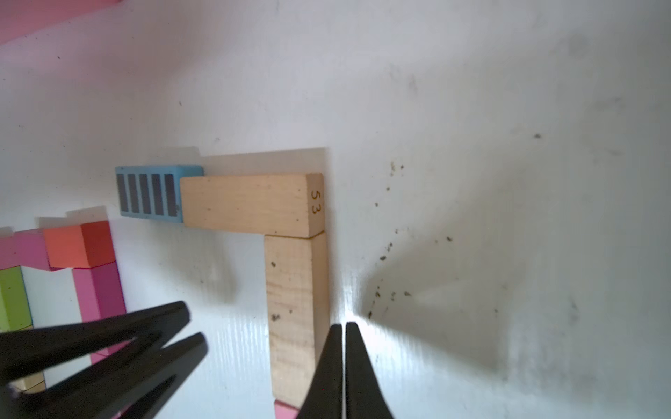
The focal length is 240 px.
farther from lens, the orange block at <80, 246> or the wood block at <269, 204>: the orange block
breadth of the wood block at <269, 204>: 2.4 cm
line length the orange block at <80, 246> to the wood block at <269, 204>: 16.4 cm
